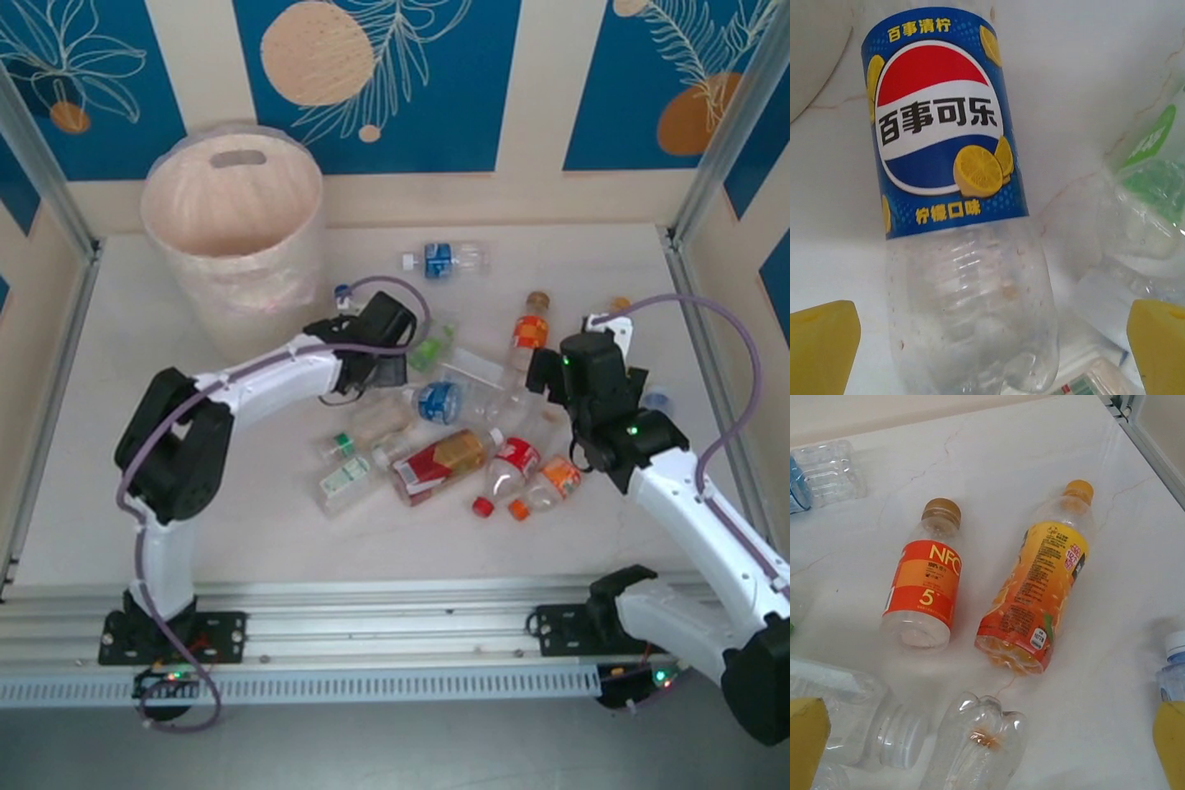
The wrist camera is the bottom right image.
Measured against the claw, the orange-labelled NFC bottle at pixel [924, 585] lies left.
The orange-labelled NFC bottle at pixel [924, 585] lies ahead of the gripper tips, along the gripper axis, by 7.0 inches.
